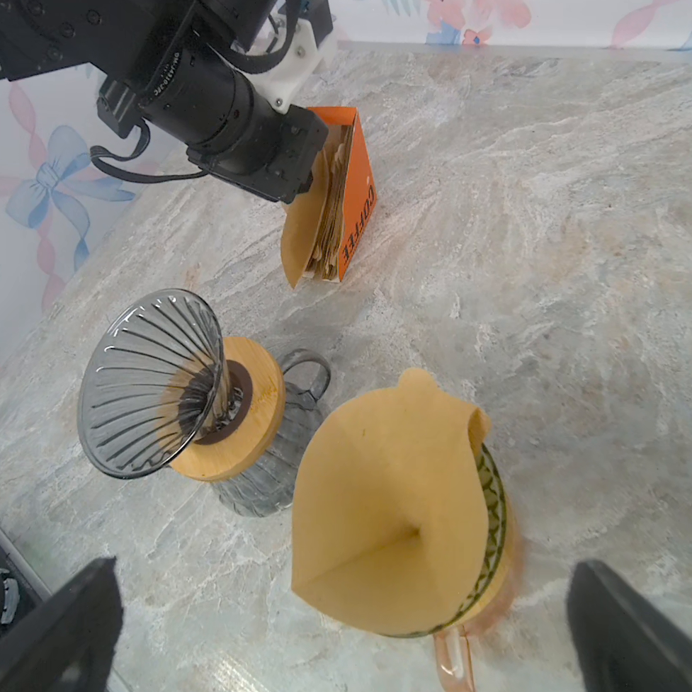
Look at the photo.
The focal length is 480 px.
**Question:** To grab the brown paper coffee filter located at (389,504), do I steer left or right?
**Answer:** right

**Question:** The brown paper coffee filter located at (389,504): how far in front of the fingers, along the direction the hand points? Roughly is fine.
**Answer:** 12 cm

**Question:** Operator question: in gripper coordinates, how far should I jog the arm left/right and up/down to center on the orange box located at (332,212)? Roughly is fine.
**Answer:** 1 cm left; 4 cm down

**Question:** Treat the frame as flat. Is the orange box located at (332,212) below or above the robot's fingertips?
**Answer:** above

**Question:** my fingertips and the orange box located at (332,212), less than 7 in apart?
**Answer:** no

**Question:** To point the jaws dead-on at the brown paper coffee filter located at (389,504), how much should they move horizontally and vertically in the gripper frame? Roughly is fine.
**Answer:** 2 cm right; 11 cm down

